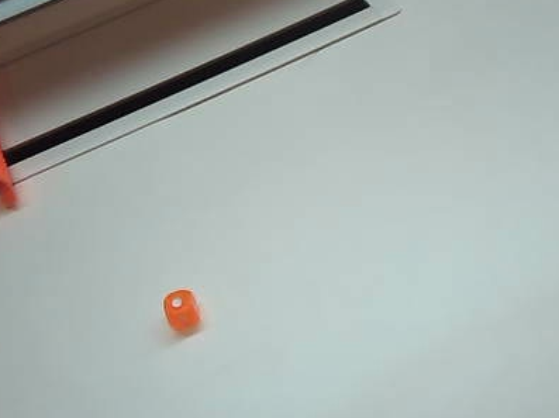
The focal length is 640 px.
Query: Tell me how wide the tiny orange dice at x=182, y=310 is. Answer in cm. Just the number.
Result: 1.3
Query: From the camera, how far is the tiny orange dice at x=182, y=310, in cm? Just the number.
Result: 25.0
